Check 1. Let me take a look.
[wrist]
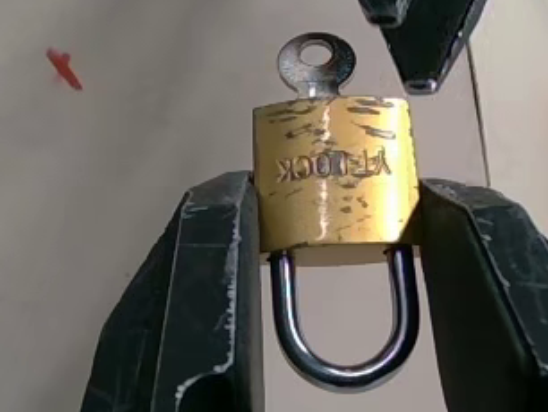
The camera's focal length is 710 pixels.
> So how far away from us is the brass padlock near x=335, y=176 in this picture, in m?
0.100 metres.
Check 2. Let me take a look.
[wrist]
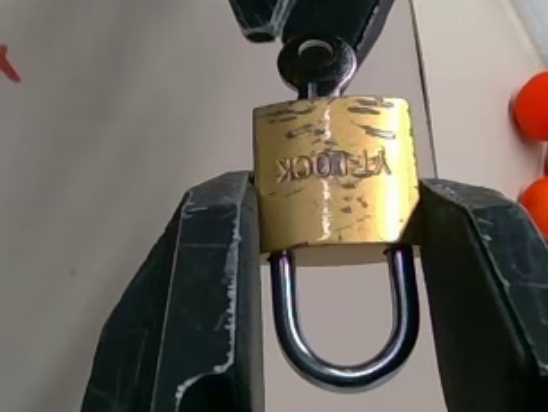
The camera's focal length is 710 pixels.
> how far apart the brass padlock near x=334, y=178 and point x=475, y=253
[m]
0.029 metres.
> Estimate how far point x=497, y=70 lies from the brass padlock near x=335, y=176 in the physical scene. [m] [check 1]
0.331 metres.
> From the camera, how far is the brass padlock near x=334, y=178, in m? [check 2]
0.100 metres.
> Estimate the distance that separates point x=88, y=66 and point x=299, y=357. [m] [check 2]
0.147 metres.
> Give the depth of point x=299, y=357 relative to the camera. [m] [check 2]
0.103 metres.
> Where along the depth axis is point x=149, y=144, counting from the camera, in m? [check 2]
0.229 metres.
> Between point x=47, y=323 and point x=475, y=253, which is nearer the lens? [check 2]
Point x=475, y=253.
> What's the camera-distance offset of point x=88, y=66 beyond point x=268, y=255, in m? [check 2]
0.113 metres.
